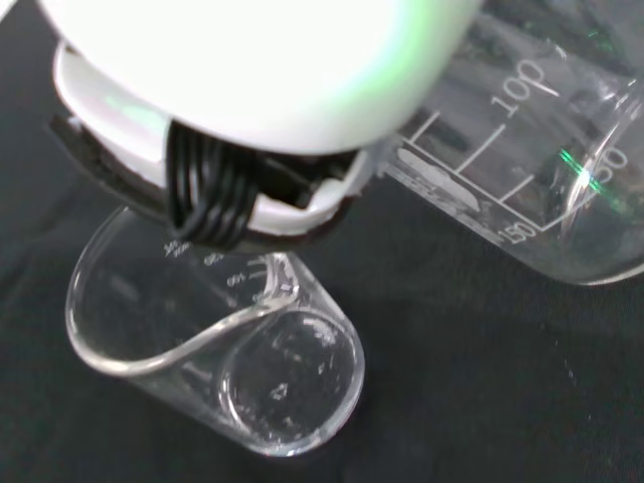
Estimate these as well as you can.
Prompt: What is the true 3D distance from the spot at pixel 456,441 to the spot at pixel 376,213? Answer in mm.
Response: About 112 millimetres.

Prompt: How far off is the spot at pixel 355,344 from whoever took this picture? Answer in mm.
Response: About 256 millimetres.

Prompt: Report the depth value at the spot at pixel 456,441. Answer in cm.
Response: About 22.3 centimetres.

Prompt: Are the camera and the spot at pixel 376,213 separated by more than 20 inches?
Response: Nope.

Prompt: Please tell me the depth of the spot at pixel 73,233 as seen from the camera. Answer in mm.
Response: About 369 millimetres.

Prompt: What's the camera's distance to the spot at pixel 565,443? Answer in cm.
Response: About 21.0 centimetres.

